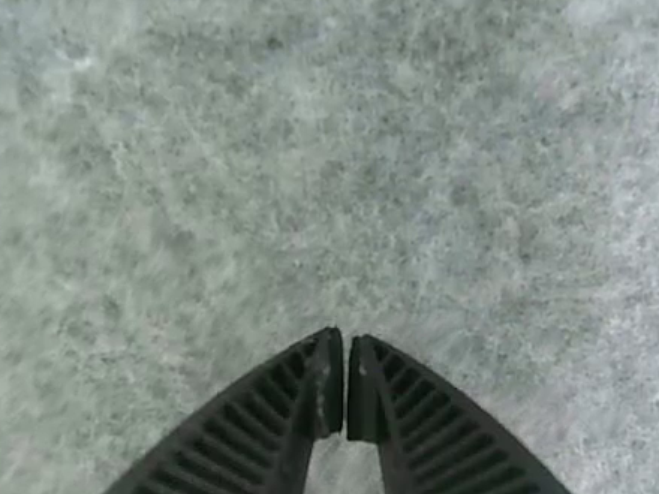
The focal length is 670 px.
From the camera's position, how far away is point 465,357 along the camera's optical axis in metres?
0.133

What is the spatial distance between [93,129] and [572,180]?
0.091 m

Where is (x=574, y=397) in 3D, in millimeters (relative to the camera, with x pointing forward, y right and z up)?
(134, 50, -31)

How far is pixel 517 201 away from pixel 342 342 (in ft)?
0.144

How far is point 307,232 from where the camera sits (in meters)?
0.130

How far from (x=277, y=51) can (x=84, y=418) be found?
7.8 centimetres

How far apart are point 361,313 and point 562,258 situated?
42 mm

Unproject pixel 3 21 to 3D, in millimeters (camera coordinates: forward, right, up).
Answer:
(127, -57, 40)

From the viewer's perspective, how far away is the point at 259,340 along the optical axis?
0.133m

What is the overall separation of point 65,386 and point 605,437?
0.107m

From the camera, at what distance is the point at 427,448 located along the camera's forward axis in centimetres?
9.7

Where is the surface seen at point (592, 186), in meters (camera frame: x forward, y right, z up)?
(0.130, 0.052, 0.012)

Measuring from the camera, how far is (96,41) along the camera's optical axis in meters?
0.127

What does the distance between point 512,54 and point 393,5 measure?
0.081ft

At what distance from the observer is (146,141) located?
129mm

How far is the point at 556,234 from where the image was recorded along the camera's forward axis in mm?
131

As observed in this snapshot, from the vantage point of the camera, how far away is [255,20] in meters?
0.127

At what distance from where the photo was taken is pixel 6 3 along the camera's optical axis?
0.414 feet
